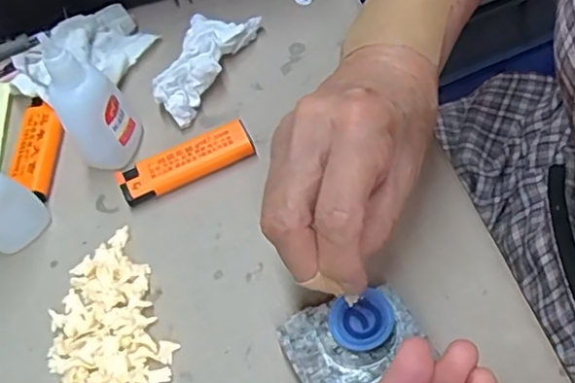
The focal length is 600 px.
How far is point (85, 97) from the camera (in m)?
0.326
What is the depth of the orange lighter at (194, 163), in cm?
36.0
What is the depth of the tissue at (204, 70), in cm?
40.1
